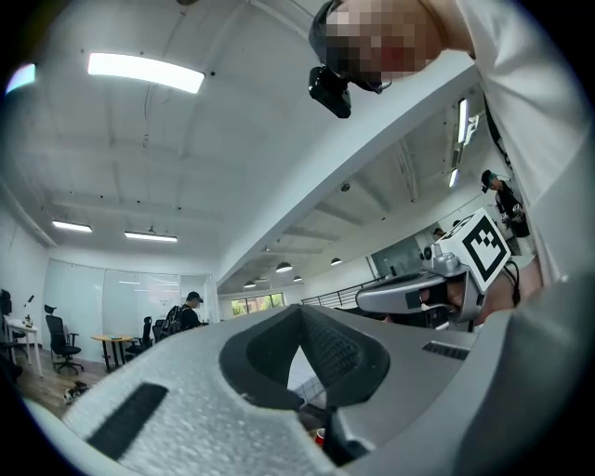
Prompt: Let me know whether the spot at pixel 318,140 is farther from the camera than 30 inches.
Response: yes

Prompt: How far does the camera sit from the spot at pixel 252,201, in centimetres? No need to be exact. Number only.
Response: 241

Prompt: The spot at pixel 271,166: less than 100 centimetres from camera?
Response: no

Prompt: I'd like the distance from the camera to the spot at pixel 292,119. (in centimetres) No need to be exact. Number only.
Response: 182

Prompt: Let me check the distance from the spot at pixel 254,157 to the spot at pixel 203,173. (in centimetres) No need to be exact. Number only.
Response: 110

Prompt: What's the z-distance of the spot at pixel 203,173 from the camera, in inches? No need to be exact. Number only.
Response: 95

